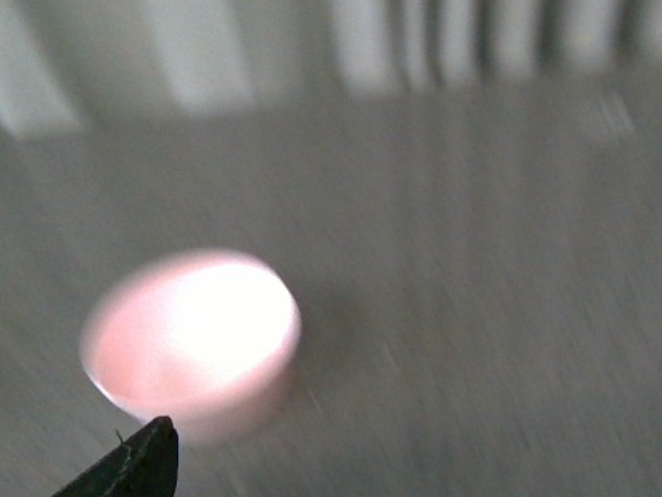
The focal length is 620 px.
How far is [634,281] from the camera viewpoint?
0.426 meters

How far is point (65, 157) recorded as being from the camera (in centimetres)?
66.5

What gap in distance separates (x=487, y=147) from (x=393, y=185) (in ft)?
0.373

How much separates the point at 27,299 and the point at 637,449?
1.417 ft

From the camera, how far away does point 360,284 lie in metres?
0.454

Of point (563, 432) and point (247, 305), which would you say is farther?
point (247, 305)

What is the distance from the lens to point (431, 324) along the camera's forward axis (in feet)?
1.350

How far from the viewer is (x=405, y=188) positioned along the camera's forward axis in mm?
554

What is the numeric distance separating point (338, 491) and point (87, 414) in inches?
6.52

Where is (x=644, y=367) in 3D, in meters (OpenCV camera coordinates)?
(0.194, 0.073, 0.362)

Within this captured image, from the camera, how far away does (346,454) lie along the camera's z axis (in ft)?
1.106

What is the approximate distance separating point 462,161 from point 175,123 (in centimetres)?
32.8

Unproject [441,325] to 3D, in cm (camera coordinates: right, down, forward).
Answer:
(7.4, 5.2, 40.9)

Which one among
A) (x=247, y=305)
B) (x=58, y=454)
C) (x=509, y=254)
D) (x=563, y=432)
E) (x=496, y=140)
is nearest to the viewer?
(x=563, y=432)

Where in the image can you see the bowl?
(193, 339)

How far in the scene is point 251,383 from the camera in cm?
33.9

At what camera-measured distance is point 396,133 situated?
646 mm

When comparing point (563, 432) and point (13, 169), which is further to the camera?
point (13, 169)
